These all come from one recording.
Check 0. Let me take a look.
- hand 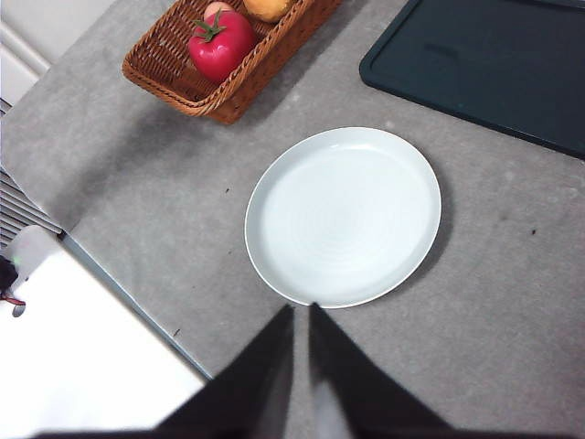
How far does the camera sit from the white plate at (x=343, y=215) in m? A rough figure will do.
0.39
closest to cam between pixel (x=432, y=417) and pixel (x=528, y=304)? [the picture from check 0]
pixel (x=432, y=417)
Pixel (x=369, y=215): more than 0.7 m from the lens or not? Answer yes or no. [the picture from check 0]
no
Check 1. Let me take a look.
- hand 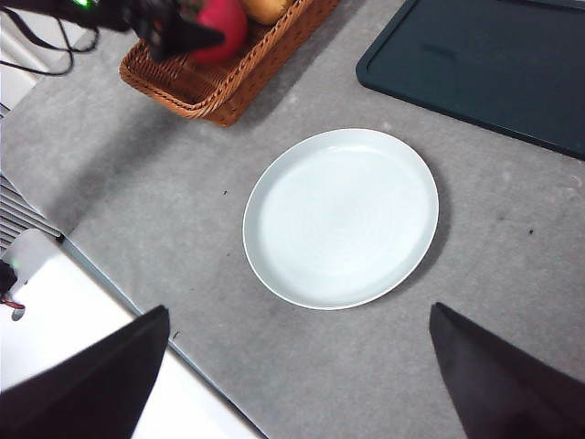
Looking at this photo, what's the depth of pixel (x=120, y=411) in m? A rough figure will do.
0.10
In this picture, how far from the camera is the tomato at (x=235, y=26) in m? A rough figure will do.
0.50
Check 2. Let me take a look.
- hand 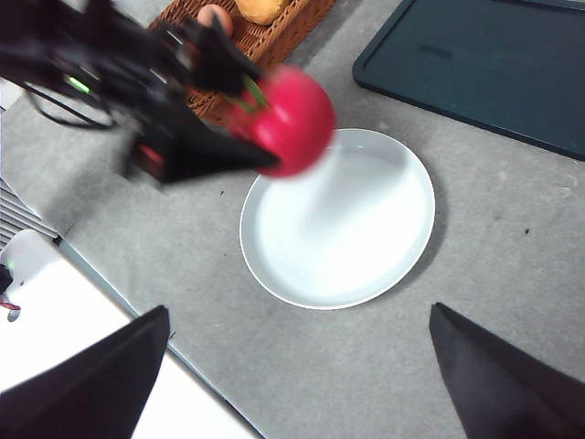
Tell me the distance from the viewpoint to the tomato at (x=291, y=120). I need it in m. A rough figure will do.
0.26
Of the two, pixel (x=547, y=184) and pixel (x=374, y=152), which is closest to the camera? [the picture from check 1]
pixel (x=547, y=184)
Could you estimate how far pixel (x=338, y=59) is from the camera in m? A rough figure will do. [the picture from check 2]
0.49
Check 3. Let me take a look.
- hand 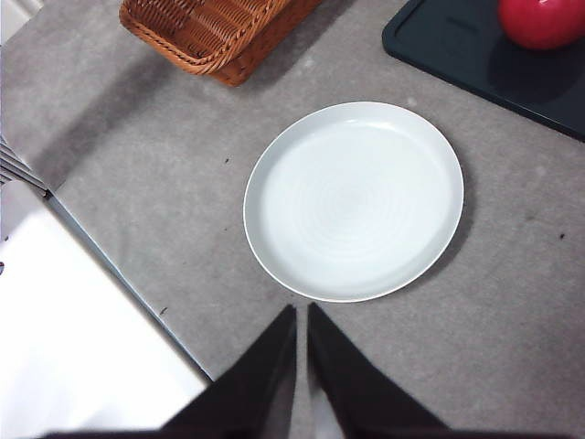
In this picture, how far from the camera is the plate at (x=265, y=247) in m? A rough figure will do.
0.36
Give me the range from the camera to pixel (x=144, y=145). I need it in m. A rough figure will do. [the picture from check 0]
0.54
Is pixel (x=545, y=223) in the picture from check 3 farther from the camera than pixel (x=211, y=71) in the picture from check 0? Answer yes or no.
no
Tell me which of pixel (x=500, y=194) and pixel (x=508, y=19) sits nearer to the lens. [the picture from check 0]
pixel (x=500, y=194)
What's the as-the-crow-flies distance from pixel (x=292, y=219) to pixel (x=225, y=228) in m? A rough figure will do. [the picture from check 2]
0.08
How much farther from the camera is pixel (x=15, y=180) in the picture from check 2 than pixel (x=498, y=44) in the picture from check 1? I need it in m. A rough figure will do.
0.18
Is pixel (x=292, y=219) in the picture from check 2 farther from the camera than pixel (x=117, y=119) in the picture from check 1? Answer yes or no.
no
